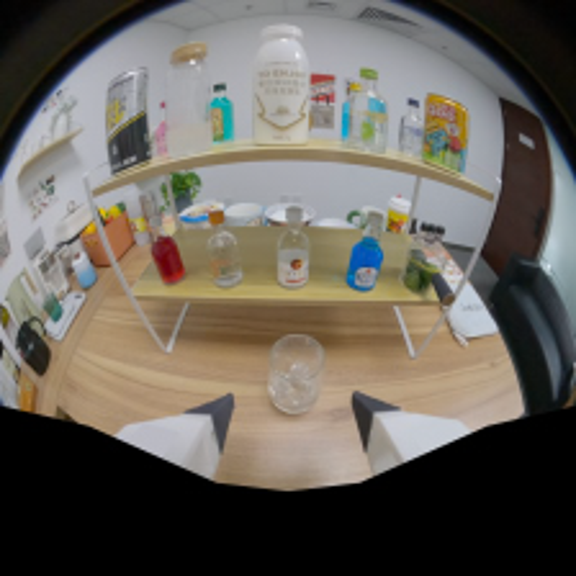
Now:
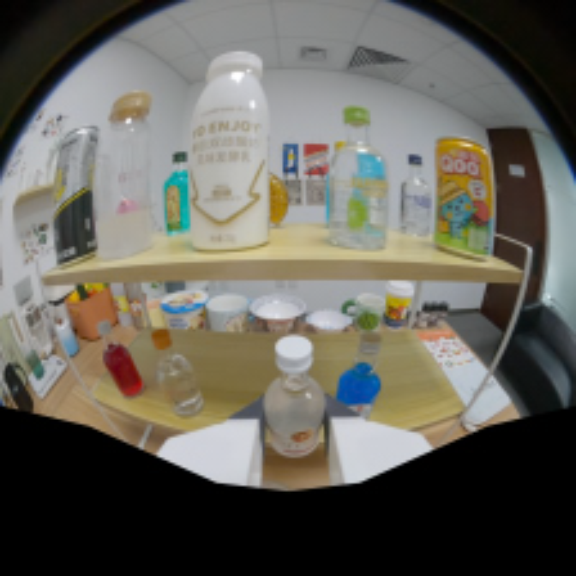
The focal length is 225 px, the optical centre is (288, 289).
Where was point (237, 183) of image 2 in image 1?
[293, 106]
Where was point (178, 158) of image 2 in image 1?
[218, 88]
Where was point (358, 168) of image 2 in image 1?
[368, 105]
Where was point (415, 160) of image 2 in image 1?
[413, 103]
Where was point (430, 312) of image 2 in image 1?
[427, 232]
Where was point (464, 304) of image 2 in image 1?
[464, 241]
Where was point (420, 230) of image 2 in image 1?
[414, 151]
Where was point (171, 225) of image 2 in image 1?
[215, 136]
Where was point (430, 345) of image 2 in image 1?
hidden
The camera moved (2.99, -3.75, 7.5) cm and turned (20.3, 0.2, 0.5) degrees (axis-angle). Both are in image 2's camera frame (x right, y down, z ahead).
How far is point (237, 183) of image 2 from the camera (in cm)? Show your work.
Match in image 1: (293, 106)
Lens distortion: too large to triangulate
Estimated depth ≈ 11.2 cm
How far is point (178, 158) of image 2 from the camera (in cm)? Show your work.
Match in image 1: (218, 88)
Lens distortion: too large to triangulate
Estimated depth ≈ 20.7 cm
